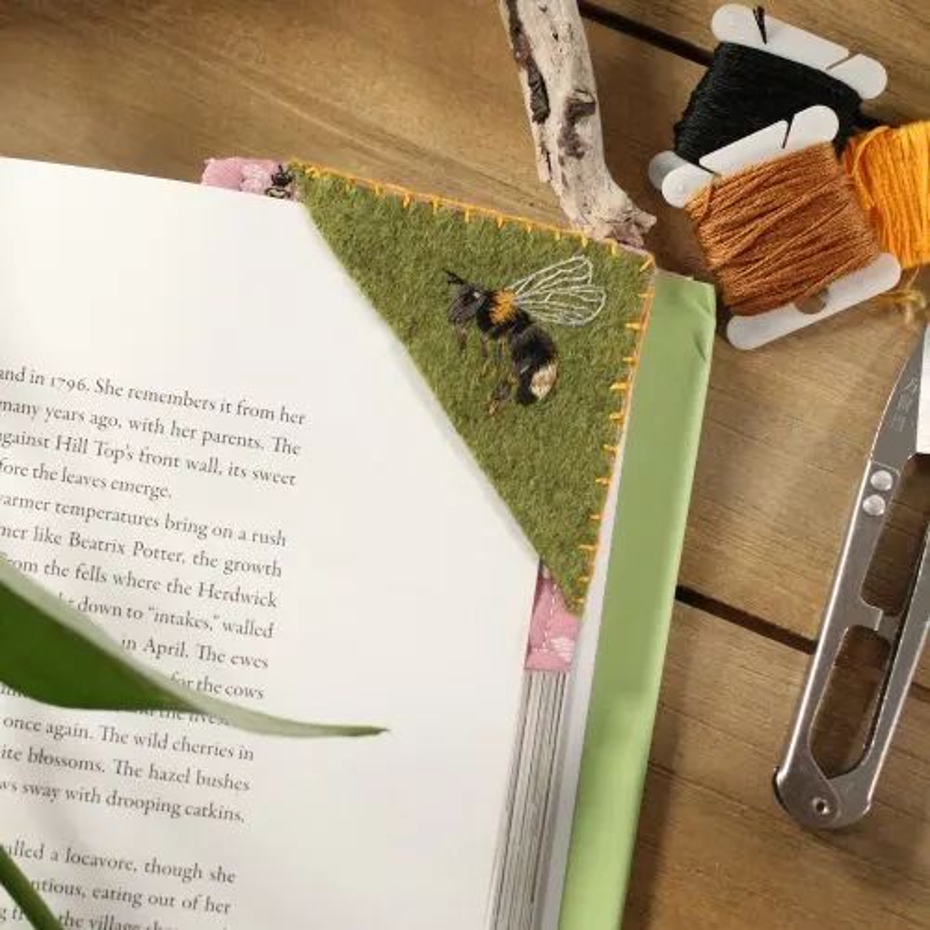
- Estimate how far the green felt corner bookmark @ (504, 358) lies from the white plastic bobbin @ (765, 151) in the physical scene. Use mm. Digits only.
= 63
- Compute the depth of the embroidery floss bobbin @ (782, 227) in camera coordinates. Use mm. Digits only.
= 349
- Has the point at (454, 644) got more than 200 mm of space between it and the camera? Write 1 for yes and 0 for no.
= 1
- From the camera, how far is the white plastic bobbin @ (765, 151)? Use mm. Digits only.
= 349
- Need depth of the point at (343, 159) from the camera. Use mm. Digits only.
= 352
